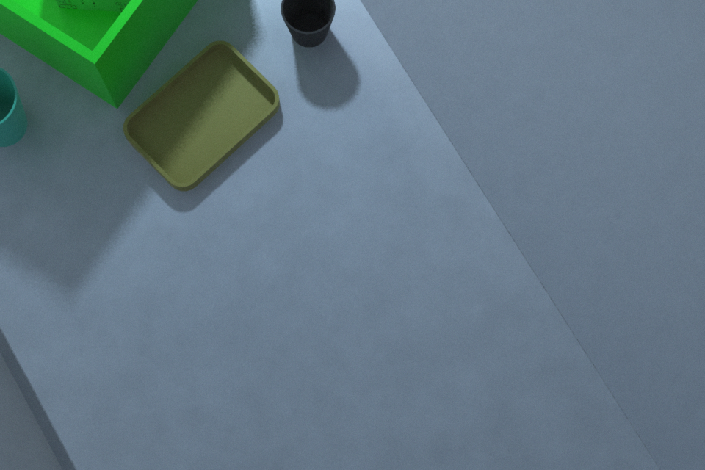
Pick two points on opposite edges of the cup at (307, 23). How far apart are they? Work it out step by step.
Real size ≈ 6.2 cm
Edge pixels: (286, 23), (330, 23)
Size in pixels = 330 − 286 = 44 px
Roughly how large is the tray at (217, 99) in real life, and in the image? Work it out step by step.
Real size ≈ 19.6 cm
Edge pixels: (149, 162), (254, 66)
Size in pixels = √((254 − 149)² + (162 − 66)²) = 142 px
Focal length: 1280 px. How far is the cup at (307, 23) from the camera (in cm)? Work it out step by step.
Depth = focal length × real size / size in pixels = 1280 × 6.2 / 44 = 180.4 cm
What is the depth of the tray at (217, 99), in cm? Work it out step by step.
Depth = focal length × real size / size in pixels = 1280 × 19.6 / 142 = 176.7 cm
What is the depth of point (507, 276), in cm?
171.2
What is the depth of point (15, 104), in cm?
164.2
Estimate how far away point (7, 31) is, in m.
1.739
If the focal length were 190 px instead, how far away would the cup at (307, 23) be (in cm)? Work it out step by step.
Depth = focal length × real size / size in pixels = 190 × 6.2 / 44 = 26.8 cm
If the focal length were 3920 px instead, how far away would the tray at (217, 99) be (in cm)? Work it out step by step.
Depth = focal length × real size / size in pixels = 3920 × 19.6 / 142 = 541.1 cm
